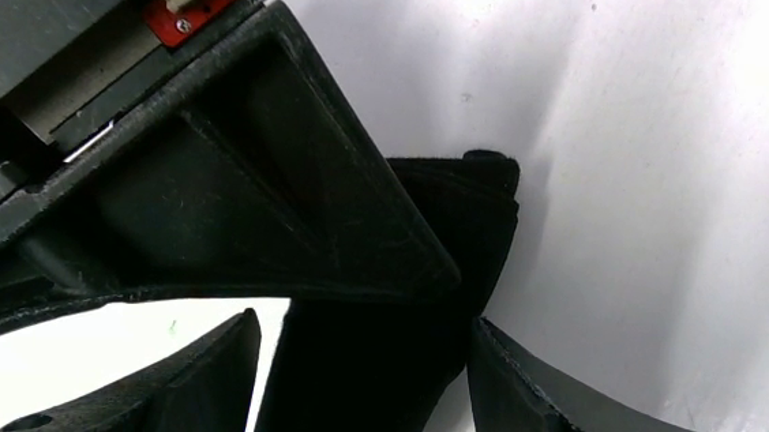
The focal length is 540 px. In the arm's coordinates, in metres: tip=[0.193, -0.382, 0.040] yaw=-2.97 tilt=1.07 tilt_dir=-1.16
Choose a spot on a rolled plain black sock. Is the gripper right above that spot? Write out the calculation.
Rolled plain black sock: pixel (359, 404)
Spot straight below the gripper: (361, 327)
Error right in the image ≈ 0.002 m
Error up in the image ≈ -0.021 m
Image right, in the arm's axes = (cos(yaw), sin(yaw)) = (cos(-2.97), sin(-2.97)) = (-0.985, -0.171)
Image up, in the arm's axes = (-sin(yaw), cos(yaw)) = (0.171, -0.985)
Move = error right · image right + error up · image up = 0.002 · (-0.985, -0.171) + (-0.021) · (0.171, -0.985) = (-0.006, 0.020) m
Goal = tip + move = (0.193, -0.382) + (-0.006, 0.020) = (0.187, -0.362) m
Distance to move = √((-0.006)² + 0.020²) = 0.021 m
Lined up (within 0.02 m)? 0.021 ≥ 0.02, so no
